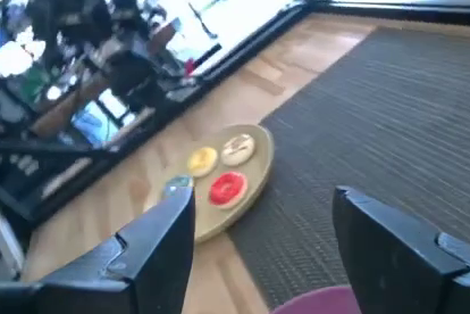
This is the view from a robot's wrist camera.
how far do I still have to push forward to be even with the yellow donut seen at <204, 157>
Answer:
Moving straight along its axis, the tool tip reaches the level of the yellow donut seen at <204, 157> after 390 mm.
side-to-side offset of the yellow donut seen at <204, 157> from fingertips
Answer:
The sideways correction needed to align the end effector with the yellow donut seen at <204, 157> is 57 mm left.
